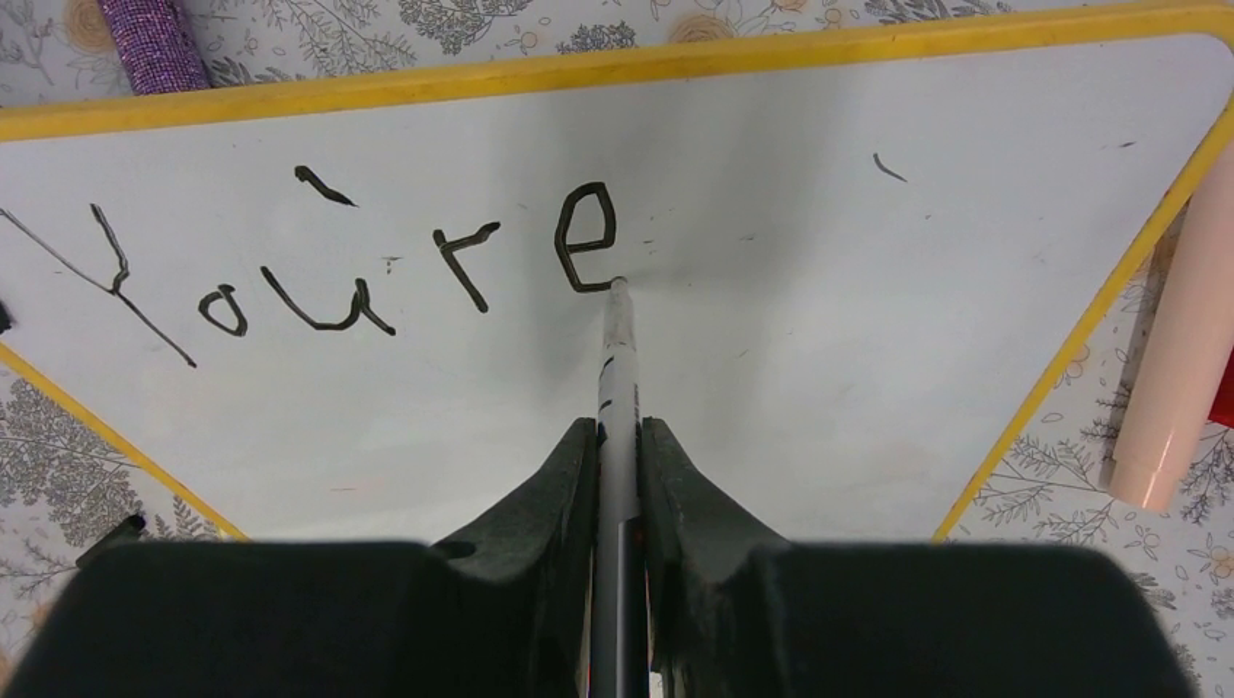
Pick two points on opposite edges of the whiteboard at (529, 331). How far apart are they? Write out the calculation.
Actual span: about 33.3 cm
Edges: (44, 375), (1104, 281)
Span in pixels = sqrt((1104 - 44)^2 + (375 - 281)^2) = 1064 px
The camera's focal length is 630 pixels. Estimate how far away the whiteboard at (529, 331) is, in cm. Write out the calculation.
Depth = focal length * actual span / span in pixels = 630 * 33.3 / 1064 = 19.7 cm
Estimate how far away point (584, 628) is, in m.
0.096
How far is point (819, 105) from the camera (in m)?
0.138
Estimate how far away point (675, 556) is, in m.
0.071
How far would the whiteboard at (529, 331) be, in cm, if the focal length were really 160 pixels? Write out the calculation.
Depth = focal length * actual span / span in pixels = 160 * 33.3 / 1064 = 5.0 cm
